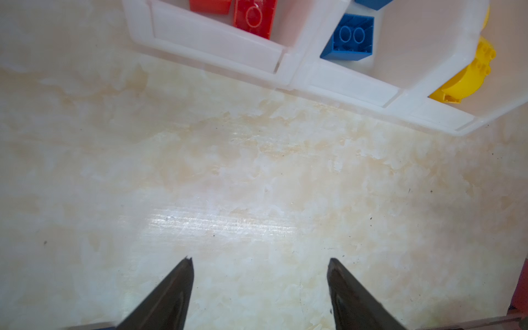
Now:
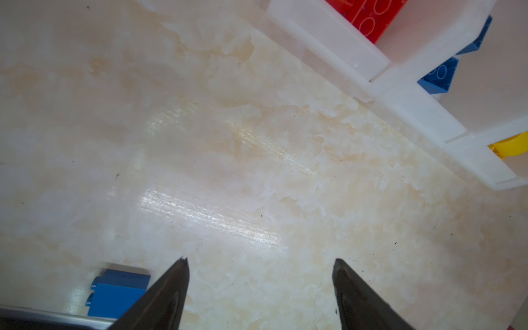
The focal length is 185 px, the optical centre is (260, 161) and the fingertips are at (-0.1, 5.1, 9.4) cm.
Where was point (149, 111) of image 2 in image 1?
[56, 172]
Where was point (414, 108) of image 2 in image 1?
[332, 84]
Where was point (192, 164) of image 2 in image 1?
[120, 208]
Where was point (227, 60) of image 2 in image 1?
[123, 95]
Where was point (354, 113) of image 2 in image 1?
[282, 104]
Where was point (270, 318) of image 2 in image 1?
[257, 329]
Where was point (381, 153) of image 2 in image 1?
[326, 134]
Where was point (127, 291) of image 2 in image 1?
out of view
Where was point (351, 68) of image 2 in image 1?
[247, 66]
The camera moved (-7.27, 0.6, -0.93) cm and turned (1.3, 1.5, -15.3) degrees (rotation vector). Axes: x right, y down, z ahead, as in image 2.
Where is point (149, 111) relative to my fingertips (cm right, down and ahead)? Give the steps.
In image 1: (56, 172)
Lens distortion: small
Corrected for the turn = (56, 172) rotated by (-1.3, -1.5, 15.3) degrees = (49, 120)
Disparity in x = 49 - 149 = -100 px
Pixels from centre = 49 - 260 = -211 px
Depth = (focal length · move right - pixels from centre · move ahead) / disparity = (185 · (-7.27) - (-211) · (-0.93)) / (-100) = (-1344.95 - 196.23) / (-100) = -1541.18 / (-100) = 15.4 cm
Right of the camera ≈ -9.2 cm
Down from the camera ≈ -3.9 cm
From the fingertips = (right, down, depth) - fingertips = (-9.2, -3.9, 15.4) - (-0.1, 5.1, 9.4) = (-9.1, -9.0, 6.0) cm
Is that point where the fingertips would close? no
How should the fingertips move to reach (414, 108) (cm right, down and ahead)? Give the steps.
In image 1: (332, 84)
Lens distortion: small
Corrected for the turn = (332, 84) rotated by (-1.3, -1.5, 15.3) degrees = (343, 110)
Disparity in x = 343 - 414 = -71 px
Pixels from centre = 343 - 260 = 83 px
Depth = (focal length · move right - pixels from centre · move ahead) / disparity = (185 · (-7.27) - 83 · (-0.93)) / (-71) = (-1344.95 - (-77.19)) / (-71) = -1267.76 / (-71) = 17.9 cm
Right of the camera ≈ 15.0 cm
Down from the camera ≈ -4.9 cm
From the fingertips = (right, down, depth) - fingertips = (15.0, -4.9, 17.9) - (-0.1, 5.1, 9.4) = (15.1, -10.0, 8.5) cm
Is that point where the fingertips would close? no
